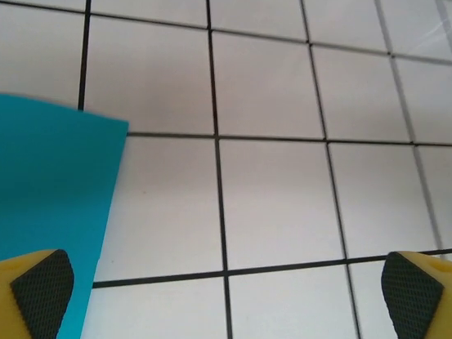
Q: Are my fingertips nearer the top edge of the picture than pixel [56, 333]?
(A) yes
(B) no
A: (A)
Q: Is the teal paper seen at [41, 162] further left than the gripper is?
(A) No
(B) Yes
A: (B)
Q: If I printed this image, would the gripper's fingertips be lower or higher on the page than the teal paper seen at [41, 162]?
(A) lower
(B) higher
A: (A)
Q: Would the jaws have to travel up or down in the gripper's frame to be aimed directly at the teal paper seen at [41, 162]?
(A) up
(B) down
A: (B)
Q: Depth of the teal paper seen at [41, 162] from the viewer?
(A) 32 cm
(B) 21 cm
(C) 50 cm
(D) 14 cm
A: (B)
